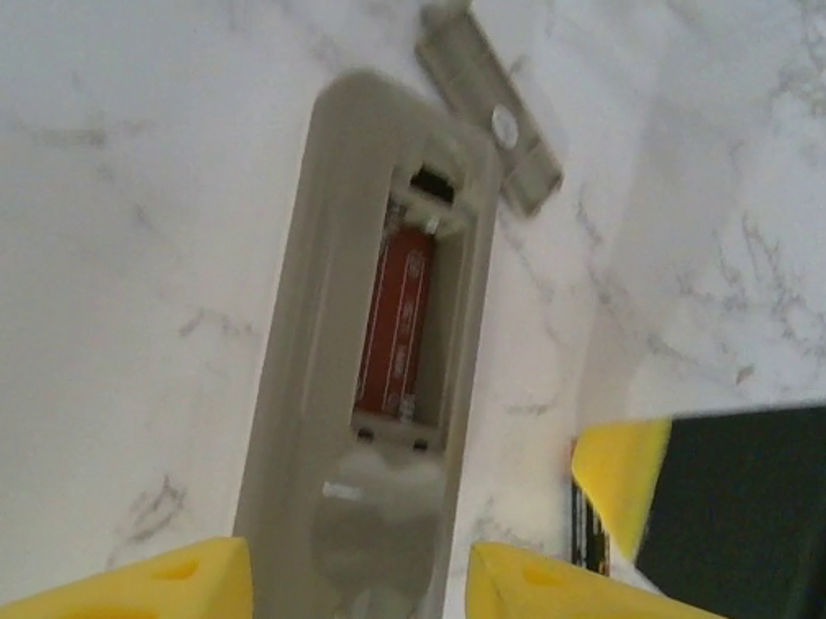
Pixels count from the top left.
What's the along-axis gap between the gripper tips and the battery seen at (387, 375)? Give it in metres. 0.053m
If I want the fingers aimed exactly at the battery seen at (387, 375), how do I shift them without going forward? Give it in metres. 0.005m right, 0.004m up
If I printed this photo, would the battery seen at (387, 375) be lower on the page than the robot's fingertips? no
